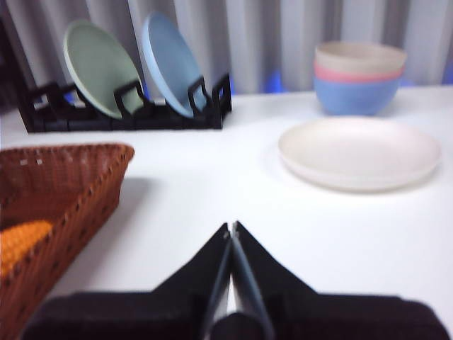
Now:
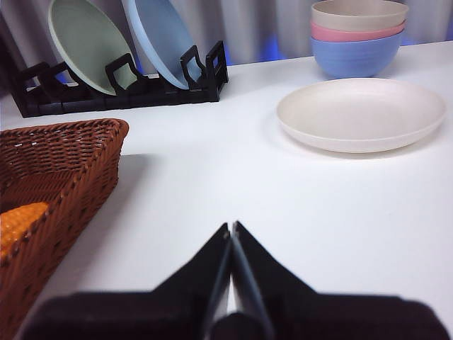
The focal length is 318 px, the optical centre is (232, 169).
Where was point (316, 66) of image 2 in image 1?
[317, 101]
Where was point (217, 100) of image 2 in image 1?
[220, 128]
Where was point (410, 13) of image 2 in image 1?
[408, 58]
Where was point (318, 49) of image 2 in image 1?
[319, 87]
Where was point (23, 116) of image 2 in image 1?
[28, 132]
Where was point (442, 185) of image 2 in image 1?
[438, 227]
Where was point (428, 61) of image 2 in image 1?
[425, 104]
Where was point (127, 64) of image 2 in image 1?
[134, 88]
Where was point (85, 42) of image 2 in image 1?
[97, 66]
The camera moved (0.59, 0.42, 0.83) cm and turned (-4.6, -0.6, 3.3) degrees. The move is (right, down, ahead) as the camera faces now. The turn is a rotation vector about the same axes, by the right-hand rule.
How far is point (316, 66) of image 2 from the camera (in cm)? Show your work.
Same point in image 1: (317, 101)
Lens distortion: small
Corrected for the turn = (317, 101) rotated by (4.6, 0.6, -3.3) degrees = (318, 69)
Parallax in y = 69 - 66 = 3 px, too small to triangulate
Estimated depth: about 66.4 cm
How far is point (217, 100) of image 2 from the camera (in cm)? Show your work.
Same point in image 1: (220, 128)
Lens distortion: small
Corrected for the turn = (220, 128) rotated by (4.6, 0.6, -3.3) degrees = (220, 102)
Parallax in x = 220 - 217 = 3 px, too small to triangulate
Estimated depth: about 57.5 cm
